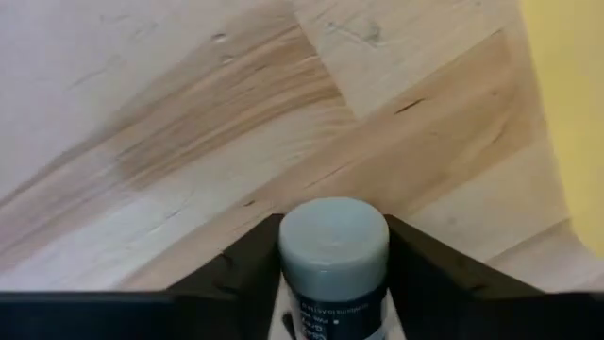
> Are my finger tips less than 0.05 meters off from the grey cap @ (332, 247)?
Yes.
